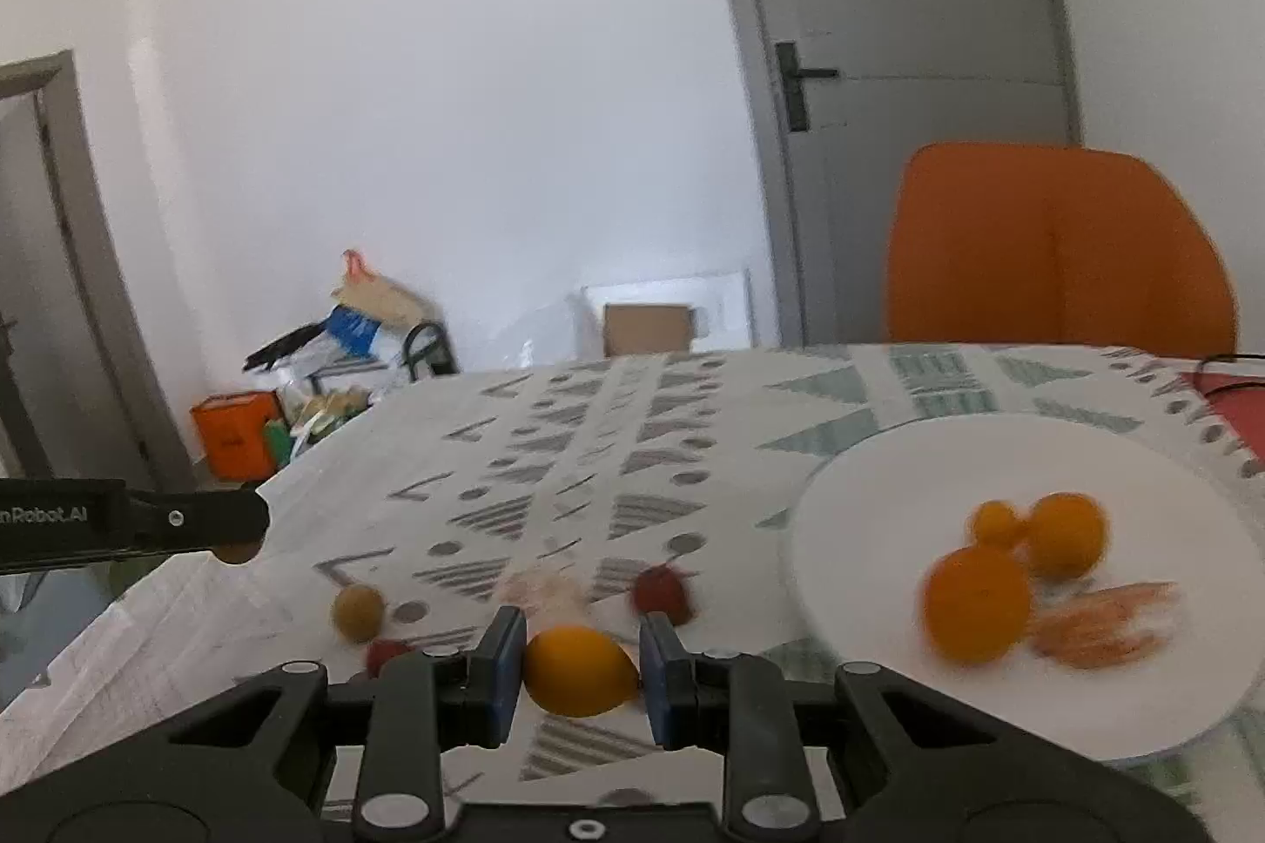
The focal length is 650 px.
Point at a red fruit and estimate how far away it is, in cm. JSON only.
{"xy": [657, 590], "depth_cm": 26.1}
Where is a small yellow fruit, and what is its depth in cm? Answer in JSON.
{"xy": [580, 673], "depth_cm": 11.6}
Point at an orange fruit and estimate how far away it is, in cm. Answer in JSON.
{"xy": [977, 594], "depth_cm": 18.8}
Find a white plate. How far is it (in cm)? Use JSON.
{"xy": [890, 503], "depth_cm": 26.5}
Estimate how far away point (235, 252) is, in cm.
209.6
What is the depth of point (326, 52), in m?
1.634
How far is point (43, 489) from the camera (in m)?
0.119
